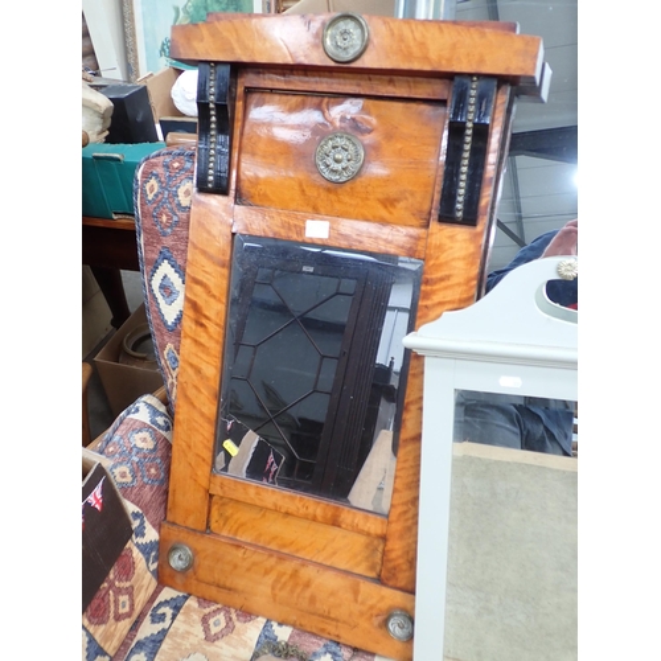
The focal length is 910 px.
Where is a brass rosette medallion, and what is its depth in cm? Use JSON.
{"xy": [339, 157], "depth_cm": 158.0}
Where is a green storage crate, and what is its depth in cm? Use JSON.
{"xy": [111, 177], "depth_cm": 212.3}
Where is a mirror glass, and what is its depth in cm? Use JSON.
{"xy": [316, 368], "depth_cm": 167.1}
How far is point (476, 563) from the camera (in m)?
1.548
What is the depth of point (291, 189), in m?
1.626
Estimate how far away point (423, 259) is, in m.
1.556
